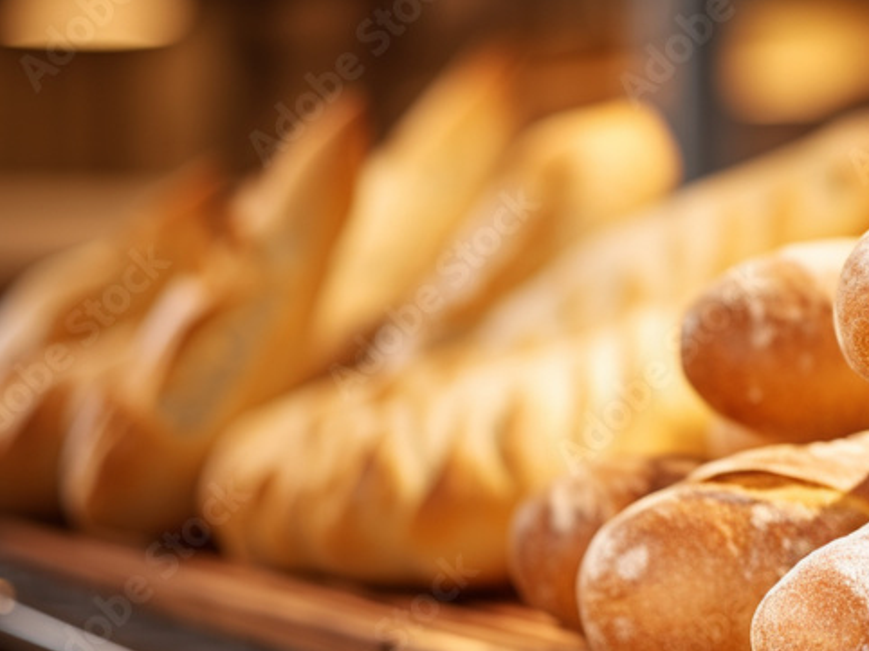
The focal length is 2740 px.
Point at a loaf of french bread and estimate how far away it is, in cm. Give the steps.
Pixel: (448, 453)
Endpoints: (210, 523), (686, 383)
Size in the image = √((686 - 210)² + (523 - 383)²) = 496 px
Physical size ≈ 24.8 cm
Distance = focal length · physical size / size in the image = 2740 · 24.8 / 496 = 137.0 cm
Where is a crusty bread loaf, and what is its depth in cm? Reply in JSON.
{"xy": [754, 217], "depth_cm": 144.1}
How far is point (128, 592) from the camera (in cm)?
152.0
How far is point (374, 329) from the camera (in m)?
1.62
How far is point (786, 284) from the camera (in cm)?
115.0
